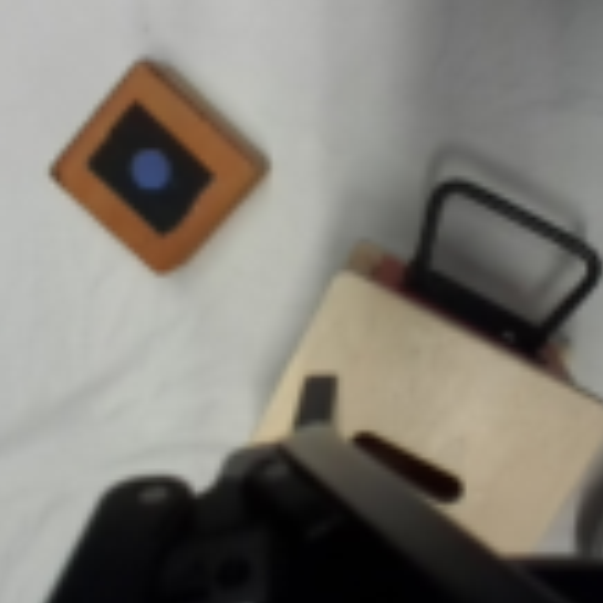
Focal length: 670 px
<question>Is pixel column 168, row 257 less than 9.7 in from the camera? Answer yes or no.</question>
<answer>No.</answer>
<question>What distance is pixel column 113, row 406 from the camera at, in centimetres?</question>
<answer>~48.0 cm.</answer>
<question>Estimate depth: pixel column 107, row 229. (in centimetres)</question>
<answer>~41.3 cm.</answer>
